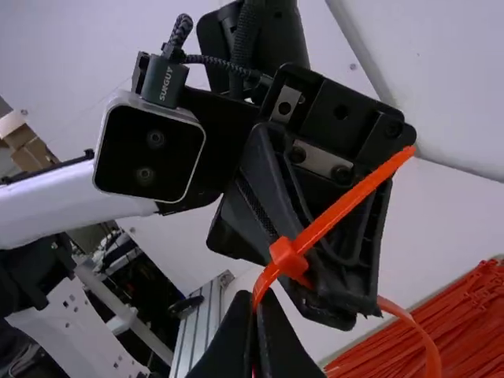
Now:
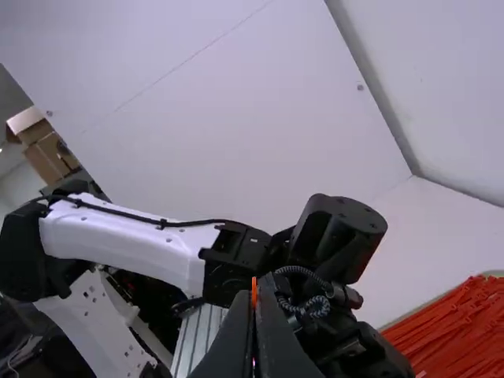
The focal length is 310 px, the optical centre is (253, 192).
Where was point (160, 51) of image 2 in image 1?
[138, 39]
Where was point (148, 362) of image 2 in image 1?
[140, 372]
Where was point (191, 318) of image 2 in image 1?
[190, 318]
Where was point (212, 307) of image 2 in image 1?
[210, 307]
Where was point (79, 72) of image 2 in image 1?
[52, 66]
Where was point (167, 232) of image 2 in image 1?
moved
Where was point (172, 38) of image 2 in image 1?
[149, 24]
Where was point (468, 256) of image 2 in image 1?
[478, 238]
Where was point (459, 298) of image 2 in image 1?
[471, 284]
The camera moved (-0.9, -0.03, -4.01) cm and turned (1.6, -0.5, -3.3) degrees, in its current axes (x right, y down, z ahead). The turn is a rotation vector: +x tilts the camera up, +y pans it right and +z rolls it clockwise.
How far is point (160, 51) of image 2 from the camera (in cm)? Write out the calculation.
Match in image 1: (138, 39)
Lens distortion: small
Corrected for the turn = (138, 39) rotated by (-1.6, 0.5, 3.3) degrees = (151, 44)
Shift in x = 151 − 160 = -9 px, too small to triangulate
Estimated depth ≈ 77.8 cm
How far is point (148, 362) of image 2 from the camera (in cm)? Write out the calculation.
Match in image 1: (140, 372)
Lens distortion: small
Corrected for the turn = (140, 372) rotated by (-1.6, 0.5, 3.3) degrees = (131, 376)
Shift in x = 131 − 148 = -17 px
Pixels from centre = 131 − 253 = -122 px
Depth = (focal length × move right − pixels from centre × move ahead) / shift = (310 × (-0.9) − (-122) × (-4.01)) / (-17) = (-279 − 489.22) / (-17) = -768.22 / (-17) = 45.2 cm
